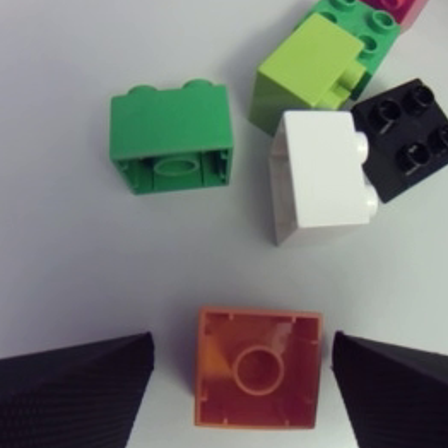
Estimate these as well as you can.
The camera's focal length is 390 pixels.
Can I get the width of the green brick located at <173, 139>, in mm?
roughly 31 millimeters
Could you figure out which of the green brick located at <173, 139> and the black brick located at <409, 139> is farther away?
the black brick
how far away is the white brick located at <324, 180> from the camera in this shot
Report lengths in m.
roughly 0.095 meters
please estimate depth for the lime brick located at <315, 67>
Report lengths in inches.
roughly 4.0 inches
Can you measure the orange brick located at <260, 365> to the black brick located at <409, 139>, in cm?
roughly 8.4 centimeters
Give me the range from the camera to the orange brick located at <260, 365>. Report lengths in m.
roughly 0.100 meters
